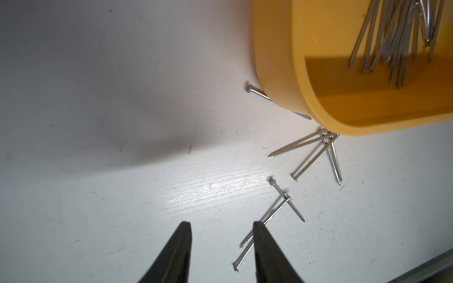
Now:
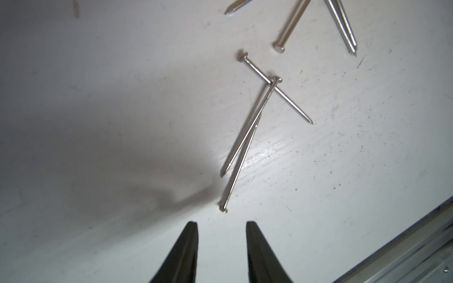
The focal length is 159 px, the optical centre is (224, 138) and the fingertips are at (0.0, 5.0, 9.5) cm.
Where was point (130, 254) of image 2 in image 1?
out of view
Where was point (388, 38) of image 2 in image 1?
[362, 175]
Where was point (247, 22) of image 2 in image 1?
[279, 161]
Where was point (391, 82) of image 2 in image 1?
[360, 200]
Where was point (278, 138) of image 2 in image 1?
[281, 227]
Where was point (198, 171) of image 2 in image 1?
[226, 242]
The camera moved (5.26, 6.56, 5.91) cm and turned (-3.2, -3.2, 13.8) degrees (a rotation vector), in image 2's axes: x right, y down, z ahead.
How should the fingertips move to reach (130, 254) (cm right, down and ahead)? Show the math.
Match in image 1: out of view, so can't triangulate
Estimated depth ≈ 10.9 cm
Right of the camera ≈ -6.4 cm
Down from the camera ≈ 7.5 cm
Offset = (right, down, depth) - fingertips = (-6.4, 7.5, 10.9) - (0.0, 5.0, 9.5) = (-6.4, 2.5, 1.4) cm
Between the fingers? no
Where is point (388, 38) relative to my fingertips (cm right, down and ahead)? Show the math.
Match in image 1: (362, 175)
Lens distortion: small, but non-square pixels can throw off triangulation
Estimated depth ≈ 13.0 cm
Right of the camera ≈ 13.5 cm
Down from the camera ≈ -7.7 cm
Offset = (right, down, depth) - fingertips = (13.5, -7.7, 13.0) - (0.0, 5.0, 9.5) = (13.5, -12.7, 3.5) cm
Between the fingers? no
